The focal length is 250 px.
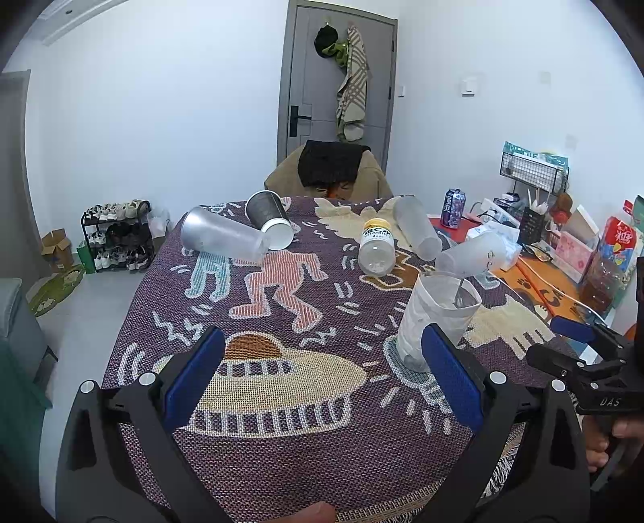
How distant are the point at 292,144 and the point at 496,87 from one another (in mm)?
1411

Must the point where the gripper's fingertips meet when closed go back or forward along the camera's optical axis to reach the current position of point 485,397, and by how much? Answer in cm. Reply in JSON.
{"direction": "back", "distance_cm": 7.1}

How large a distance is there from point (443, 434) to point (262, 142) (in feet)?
6.046

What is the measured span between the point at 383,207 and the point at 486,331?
44.9 centimetres

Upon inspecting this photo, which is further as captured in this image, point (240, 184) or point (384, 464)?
point (240, 184)

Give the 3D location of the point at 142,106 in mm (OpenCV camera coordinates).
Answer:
(-1316, -1109, 1187)

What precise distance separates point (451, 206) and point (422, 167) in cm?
99.2

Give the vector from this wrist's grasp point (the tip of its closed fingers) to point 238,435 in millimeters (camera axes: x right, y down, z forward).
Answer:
(-75, 125, 41)

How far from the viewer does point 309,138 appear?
168.7 cm

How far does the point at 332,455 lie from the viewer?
16.4cm

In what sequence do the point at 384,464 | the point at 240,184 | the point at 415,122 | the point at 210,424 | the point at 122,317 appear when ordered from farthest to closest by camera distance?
the point at 240,184 > the point at 415,122 > the point at 122,317 > the point at 210,424 > the point at 384,464

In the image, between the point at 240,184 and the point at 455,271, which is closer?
the point at 455,271

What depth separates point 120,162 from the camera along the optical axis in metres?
1.329

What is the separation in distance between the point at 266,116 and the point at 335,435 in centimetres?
182.8

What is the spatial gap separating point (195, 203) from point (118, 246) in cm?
75.8

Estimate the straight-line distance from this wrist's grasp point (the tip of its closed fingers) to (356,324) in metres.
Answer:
0.198

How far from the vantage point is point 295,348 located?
0.270 meters

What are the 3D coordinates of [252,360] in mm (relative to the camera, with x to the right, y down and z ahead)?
(-77, 114, 251)

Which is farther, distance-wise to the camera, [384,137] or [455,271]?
[384,137]

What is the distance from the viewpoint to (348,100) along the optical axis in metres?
1.476

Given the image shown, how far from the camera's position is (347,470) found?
152 millimetres

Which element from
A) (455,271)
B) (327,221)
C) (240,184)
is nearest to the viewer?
(455,271)

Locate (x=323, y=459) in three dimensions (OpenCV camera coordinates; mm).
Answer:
(1, 173, 160)

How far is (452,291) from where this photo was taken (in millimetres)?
247

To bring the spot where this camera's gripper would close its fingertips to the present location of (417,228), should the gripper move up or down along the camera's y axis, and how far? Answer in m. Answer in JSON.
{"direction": "up", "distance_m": 0.096}

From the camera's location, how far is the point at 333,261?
0.450m

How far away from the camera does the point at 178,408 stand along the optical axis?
62mm
